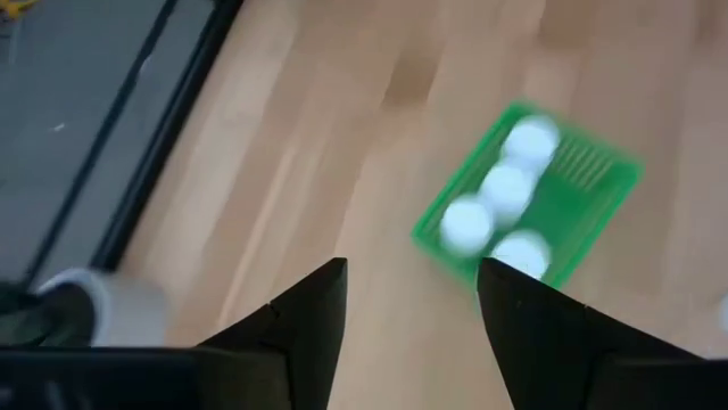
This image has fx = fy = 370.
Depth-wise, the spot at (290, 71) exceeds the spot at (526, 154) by 0.165m.
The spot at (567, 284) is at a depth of 0.320m.
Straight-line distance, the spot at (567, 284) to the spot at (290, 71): 0.379m.
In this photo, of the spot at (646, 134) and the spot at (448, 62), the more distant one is the spot at (448, 62).
